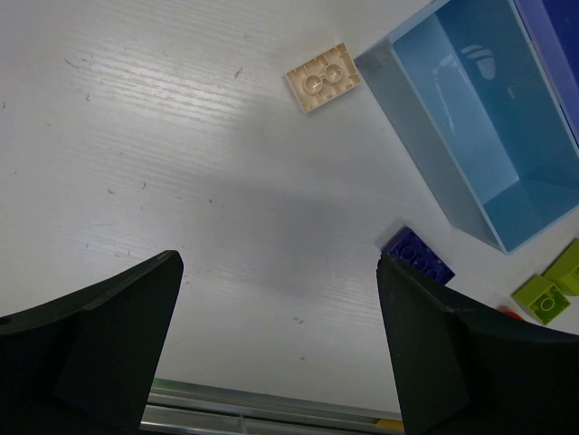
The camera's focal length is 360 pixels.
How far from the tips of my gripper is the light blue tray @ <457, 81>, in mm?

Roughly 225 millimetres

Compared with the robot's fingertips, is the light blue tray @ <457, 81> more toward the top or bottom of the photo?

Top

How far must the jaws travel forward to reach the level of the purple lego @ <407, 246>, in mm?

Roughly 92 millimetres

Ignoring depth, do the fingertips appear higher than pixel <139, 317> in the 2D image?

Yes

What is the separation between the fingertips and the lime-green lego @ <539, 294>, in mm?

Roughly 288 millimetres

